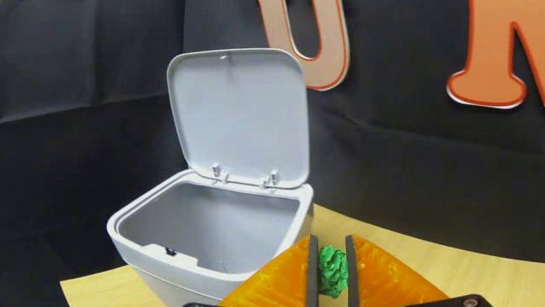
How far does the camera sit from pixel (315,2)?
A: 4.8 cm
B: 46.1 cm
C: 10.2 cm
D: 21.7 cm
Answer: B: 46.1 cm
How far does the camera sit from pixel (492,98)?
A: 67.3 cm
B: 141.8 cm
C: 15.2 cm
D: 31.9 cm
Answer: D: 31.9 cm
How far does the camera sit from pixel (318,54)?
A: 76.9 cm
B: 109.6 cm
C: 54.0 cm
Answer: C: 54.0 cm
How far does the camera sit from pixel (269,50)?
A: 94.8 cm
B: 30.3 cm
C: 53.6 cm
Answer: B: 30.3 cm
